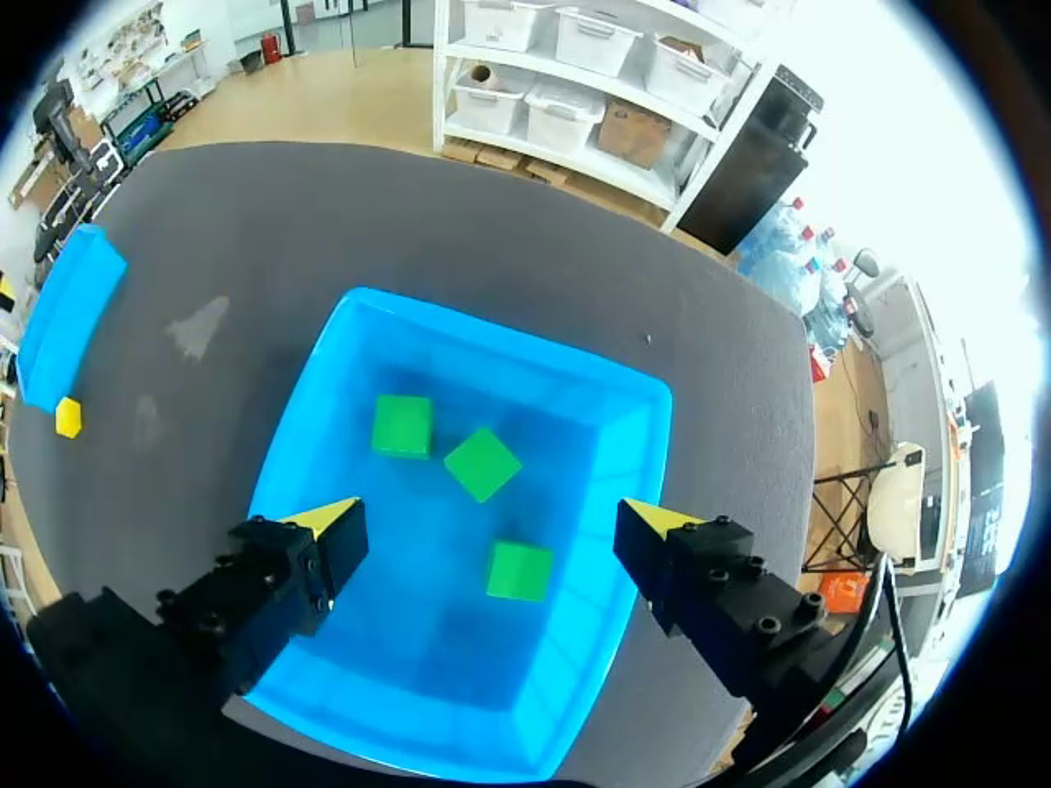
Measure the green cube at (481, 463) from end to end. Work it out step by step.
True size: about 2.8 cm
Opposite edges: (463, 443), (502, 486)
Size in pixels = sqrt((502 - 463)^2 + (486 - 443)^2) = 58 px
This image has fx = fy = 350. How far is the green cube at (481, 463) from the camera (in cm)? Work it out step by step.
Depth = focal length * true size / size in pixels = 350 * 2.8 / 58 = 16.9 cm
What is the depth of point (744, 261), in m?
1.178
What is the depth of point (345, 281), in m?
0.235
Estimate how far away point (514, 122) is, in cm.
113.3
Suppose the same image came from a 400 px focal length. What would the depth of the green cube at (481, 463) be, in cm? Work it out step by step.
Depth = focal length * true size / size in pixels = 400 * 2.8 / 58 = 19.3 cm
